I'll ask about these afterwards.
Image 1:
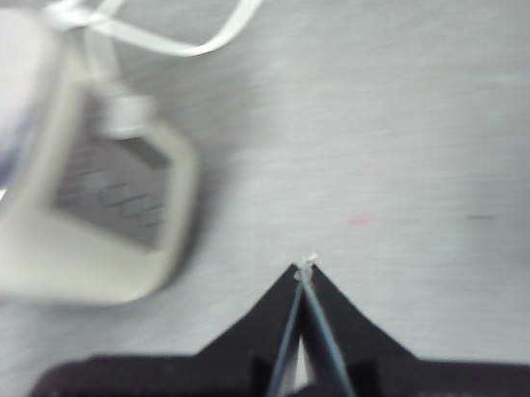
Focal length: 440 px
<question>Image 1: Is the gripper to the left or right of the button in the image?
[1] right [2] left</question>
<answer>[1]</answer>
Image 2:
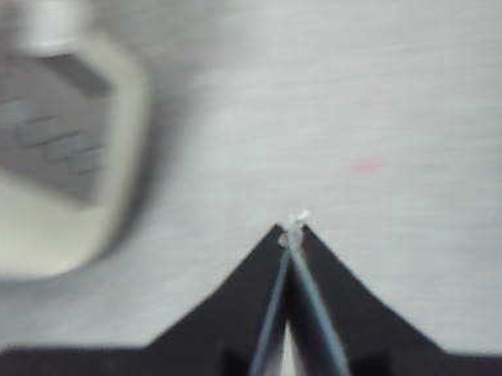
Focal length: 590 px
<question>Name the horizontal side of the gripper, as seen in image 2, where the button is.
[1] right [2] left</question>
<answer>[2]</answer>
